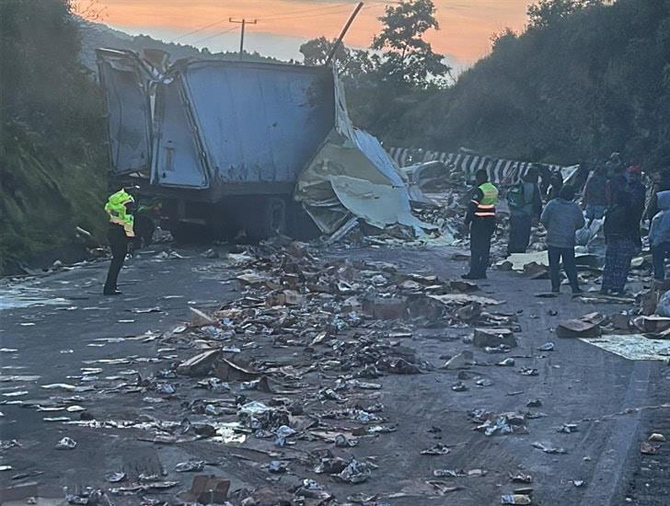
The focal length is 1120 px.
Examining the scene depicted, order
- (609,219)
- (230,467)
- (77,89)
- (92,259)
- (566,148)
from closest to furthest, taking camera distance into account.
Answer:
1. (230,467)
2. (609,219)
3. (92,259)
4. (77,89)
5. (566,148)

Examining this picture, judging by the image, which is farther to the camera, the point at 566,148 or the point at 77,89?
the point at 566,148

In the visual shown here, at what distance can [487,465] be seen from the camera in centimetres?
663

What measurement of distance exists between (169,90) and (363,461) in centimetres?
1374

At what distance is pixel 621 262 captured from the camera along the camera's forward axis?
1468cm

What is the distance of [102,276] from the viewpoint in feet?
55.5

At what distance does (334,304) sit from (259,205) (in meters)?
8.17

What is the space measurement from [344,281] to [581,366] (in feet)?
20.4

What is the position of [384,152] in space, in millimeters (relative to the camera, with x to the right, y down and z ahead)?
(1032, -2112, 23578)

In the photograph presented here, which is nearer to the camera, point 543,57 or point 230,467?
point 230,467

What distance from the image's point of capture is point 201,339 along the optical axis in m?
11.2

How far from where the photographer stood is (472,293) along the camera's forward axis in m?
15.0

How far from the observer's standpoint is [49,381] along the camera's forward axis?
9.23 metres

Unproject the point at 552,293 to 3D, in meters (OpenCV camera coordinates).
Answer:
(2.92, 0.54, 15.09)

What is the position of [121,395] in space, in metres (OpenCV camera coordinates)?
(-1.65, 1.10, 8.69)

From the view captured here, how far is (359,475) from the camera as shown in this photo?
6.39 m

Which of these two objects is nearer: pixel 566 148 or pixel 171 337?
pixel 171 337

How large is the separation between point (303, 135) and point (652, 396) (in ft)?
44.3

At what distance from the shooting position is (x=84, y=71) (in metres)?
28.0

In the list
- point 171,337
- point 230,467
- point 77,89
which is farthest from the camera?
point 77,89

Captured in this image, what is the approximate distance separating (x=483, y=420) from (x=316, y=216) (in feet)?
47.4

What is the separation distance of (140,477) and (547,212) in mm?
9508

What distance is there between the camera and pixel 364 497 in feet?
19.9
